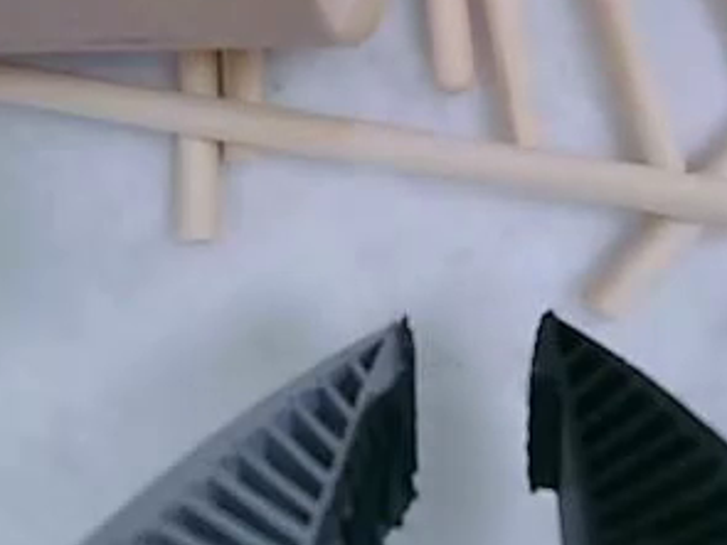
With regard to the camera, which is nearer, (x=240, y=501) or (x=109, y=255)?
(x=240, y=501)

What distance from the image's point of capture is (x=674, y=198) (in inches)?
6.55

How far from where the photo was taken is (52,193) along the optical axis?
188mm

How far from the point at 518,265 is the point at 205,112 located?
5.5cm

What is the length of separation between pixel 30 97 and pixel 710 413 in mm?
117

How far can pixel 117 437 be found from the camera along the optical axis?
187mm

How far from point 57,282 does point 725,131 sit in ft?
0.36

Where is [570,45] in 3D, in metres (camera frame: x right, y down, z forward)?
(0.033, -0.036, 0.176)

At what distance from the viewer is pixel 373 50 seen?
0.591 ft

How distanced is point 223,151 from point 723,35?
0.08 meters

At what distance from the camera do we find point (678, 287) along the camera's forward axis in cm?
17.0

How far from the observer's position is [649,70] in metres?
0.17

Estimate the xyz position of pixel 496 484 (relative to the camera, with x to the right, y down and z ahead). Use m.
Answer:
(0.021, 0.032, 0.177)

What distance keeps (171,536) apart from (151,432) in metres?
0.08

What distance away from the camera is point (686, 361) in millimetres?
171

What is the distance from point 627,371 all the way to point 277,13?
58 mm

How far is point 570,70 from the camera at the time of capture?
17.6 centimetres

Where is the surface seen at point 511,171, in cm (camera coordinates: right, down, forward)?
(2.3, -1.5, 17.1)

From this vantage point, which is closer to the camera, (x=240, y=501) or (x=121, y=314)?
(x=240, y=501)

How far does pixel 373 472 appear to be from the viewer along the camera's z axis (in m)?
0.13
